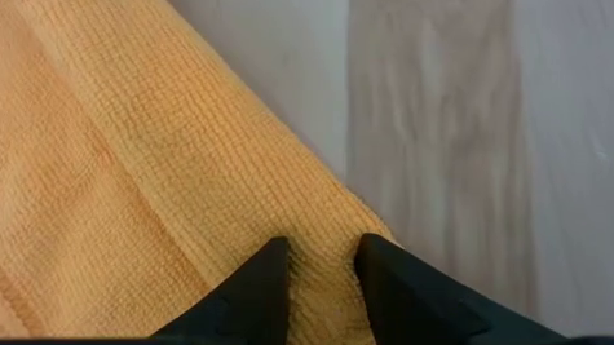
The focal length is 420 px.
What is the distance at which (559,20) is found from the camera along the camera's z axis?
0.336 feet

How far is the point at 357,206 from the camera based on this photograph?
9.8cm

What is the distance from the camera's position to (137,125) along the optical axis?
10.3 cm

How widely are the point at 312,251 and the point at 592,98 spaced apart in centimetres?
7.3

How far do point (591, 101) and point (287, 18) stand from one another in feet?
0.247

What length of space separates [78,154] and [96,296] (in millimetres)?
39

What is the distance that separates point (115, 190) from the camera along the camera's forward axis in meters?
0.108

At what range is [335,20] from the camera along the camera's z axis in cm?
11.2

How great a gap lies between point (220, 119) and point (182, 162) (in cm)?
1.4

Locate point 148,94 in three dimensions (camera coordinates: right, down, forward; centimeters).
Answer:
(-4.0, -2.0, 10.4)

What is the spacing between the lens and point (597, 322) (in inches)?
3.62

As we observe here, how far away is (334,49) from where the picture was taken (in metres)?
0.109

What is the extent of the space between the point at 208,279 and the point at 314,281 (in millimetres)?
26

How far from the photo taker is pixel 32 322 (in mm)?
109

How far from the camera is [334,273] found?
0.322 feet

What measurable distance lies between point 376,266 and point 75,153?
0.085 metres

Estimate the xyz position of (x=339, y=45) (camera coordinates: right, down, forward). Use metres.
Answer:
(0.008, -0.033, 0.110)

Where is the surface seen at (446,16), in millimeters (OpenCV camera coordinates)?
(35, -39, 108)
